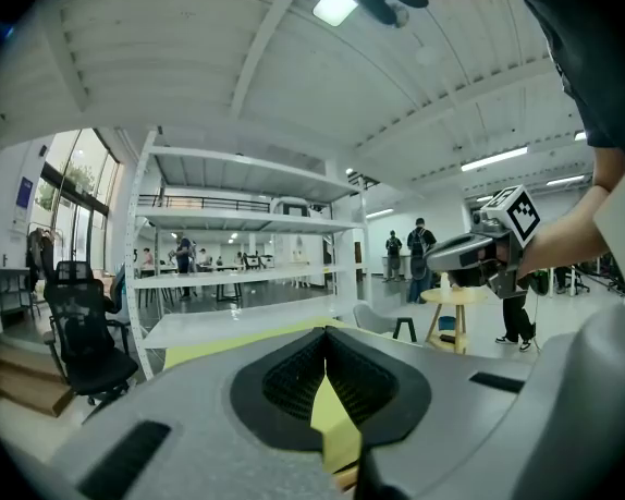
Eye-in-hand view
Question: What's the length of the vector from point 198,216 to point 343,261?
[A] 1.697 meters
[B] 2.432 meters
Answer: A

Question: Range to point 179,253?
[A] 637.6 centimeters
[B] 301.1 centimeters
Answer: B

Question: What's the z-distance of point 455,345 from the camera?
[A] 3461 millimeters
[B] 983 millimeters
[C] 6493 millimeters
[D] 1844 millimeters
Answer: B

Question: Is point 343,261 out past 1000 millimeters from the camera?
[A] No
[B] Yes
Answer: B

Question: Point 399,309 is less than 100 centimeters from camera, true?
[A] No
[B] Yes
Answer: A

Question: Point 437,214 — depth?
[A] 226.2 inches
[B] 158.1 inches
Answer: B

